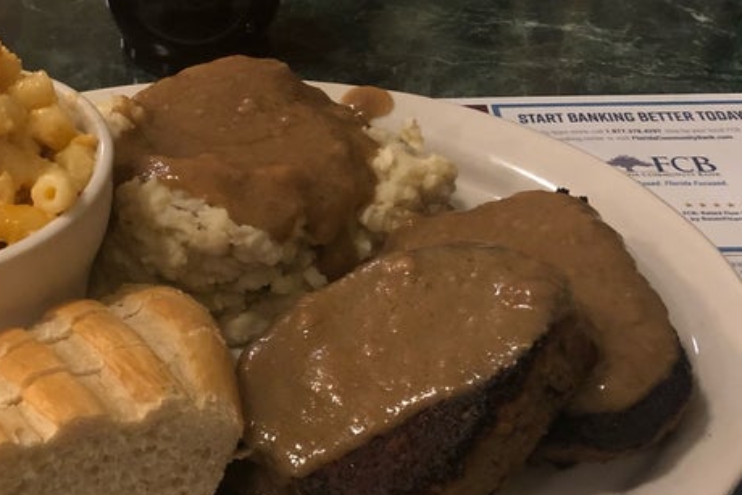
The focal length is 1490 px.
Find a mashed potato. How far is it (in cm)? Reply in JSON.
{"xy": [250, 250], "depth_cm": 45.6}
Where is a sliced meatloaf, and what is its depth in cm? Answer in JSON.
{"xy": [413, 395], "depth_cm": 39.4}
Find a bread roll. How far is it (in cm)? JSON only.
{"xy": [75, 445], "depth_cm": 38.4}
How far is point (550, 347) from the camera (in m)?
0.396
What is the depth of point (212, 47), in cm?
60.9
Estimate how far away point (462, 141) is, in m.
0.537
